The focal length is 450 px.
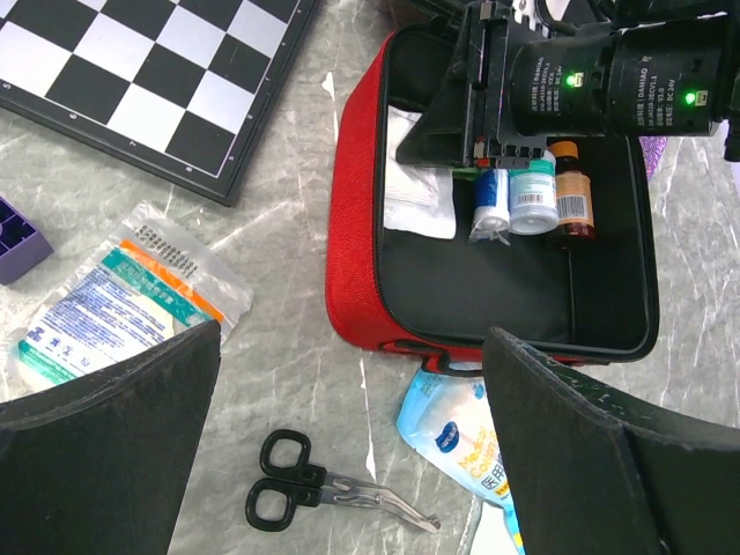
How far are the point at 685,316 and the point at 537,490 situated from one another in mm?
529

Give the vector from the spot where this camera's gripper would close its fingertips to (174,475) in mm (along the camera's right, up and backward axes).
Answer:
(-43, -32, 36)

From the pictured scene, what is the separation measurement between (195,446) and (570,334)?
37.6 cm

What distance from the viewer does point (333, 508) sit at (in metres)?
0.308

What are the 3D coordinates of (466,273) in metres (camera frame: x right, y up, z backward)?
(0.084, 0.006, -0.386)

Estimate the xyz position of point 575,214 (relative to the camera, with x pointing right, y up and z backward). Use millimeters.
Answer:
(183, 58, -398)

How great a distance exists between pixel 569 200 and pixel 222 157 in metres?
0.294

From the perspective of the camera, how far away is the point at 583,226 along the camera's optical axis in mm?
396

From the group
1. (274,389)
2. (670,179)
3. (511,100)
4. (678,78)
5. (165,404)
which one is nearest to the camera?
(165,404)

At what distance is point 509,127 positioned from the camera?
280mm

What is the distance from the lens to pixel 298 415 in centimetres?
31.1

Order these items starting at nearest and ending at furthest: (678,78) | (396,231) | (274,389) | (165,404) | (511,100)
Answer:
(165,404), (678,78), (511,100), (274,389), (396,231)

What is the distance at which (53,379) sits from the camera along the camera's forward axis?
0.249 m

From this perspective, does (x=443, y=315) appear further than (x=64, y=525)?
Yes

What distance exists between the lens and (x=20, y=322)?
10.03 inches

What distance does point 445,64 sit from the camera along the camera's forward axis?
333mm

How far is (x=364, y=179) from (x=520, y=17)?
133mm

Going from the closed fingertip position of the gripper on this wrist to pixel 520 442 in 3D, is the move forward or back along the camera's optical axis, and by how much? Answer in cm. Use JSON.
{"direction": "back", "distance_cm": 3.9}

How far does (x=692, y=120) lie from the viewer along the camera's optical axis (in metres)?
0.221

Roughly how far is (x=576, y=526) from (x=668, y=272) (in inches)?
21.26

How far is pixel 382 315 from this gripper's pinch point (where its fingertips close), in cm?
11.4

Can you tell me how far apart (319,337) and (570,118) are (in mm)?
214

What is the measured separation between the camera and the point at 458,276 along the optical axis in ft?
1.252

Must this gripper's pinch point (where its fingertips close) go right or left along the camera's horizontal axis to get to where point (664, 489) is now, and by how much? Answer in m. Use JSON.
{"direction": "right", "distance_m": 0.044}

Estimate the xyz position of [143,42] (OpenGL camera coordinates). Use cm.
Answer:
(-14.9, 15.8, -29.6)

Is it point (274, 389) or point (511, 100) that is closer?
point (511, 100)

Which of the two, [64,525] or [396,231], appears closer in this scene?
[64,525]
